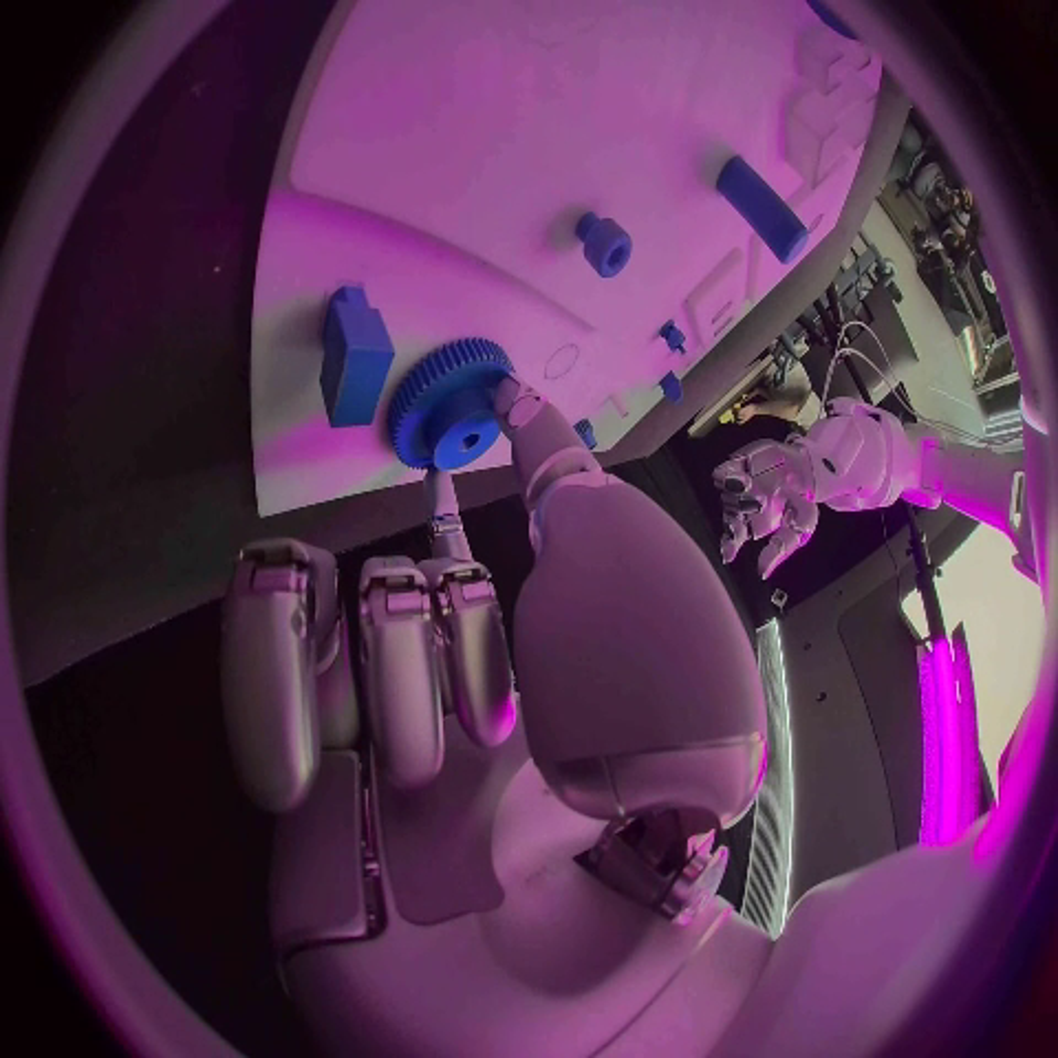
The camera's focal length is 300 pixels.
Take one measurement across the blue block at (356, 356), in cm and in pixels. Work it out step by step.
Physical size ≈ 3.2 cm
Edge pixels: (354, 427), (360, 286)
Apparent size = sqrt((360 - 354)^2 + (427 - 286)^2) = 141 px
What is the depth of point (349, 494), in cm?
14.1
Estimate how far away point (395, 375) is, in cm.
9.9
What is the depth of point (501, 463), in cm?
22.8
